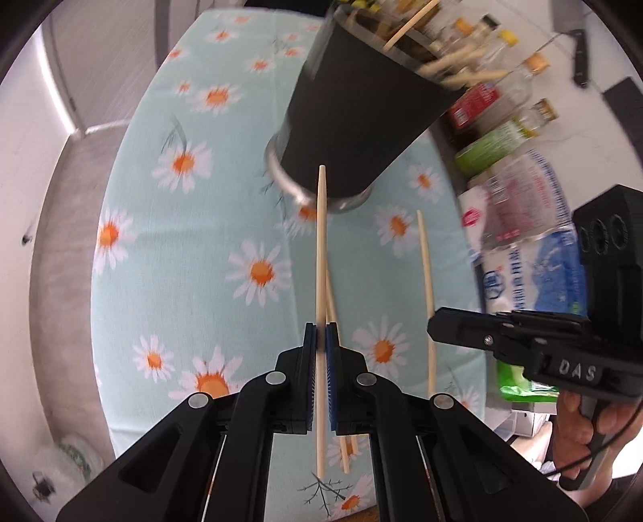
Find the distance between the green jar seen at (494, 136) and the camera. 270 mm.
For the daisy tablecloth seen at (168, 261) and the black utensil holder seen at (361, 112), how much farther from the camera is the first? 48 mm.
What is the distance between the camera and the wooden chopstick seen at (321, 240)? 136 mm.
What distance is the spot at pixel (359, 464) from the camera at? 186 mm.
